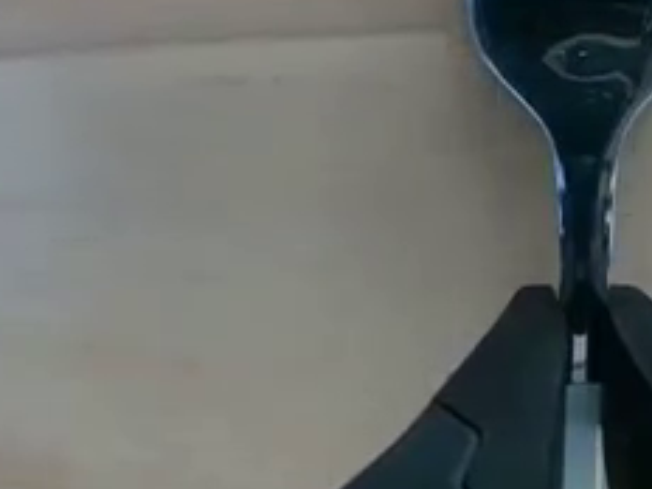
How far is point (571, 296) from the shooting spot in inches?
3.96

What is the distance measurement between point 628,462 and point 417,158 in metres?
0.04

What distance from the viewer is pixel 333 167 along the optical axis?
0.369ft

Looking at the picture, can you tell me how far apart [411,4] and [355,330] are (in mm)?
43

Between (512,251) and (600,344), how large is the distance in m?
0.02

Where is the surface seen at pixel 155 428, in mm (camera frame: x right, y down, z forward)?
(-22, 25, 132)

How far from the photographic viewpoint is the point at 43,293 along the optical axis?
12.6cm

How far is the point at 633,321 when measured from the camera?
0.09m

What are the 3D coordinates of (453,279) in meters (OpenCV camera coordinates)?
(0.017, 0.004, 0.117)

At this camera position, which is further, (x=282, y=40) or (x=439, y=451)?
(x=282, y=40)

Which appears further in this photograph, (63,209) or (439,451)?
(63,209)

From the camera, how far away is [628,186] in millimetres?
108

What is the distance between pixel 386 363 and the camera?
0.12 metres

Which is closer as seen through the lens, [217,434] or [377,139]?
[377,139]

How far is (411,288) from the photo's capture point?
11.8cm

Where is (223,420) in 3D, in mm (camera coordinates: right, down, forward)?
(-13, 24, 130)

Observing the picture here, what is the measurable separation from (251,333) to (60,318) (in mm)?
24

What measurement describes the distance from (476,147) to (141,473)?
0.218ft

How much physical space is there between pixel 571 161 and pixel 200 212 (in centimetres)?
4.7

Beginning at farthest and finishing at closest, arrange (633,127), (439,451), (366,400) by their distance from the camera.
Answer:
(366,400) > (633,127) > (439,451)

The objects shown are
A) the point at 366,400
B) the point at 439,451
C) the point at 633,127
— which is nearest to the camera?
the point at 439,451

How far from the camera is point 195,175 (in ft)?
0.38

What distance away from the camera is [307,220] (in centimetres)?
11.6
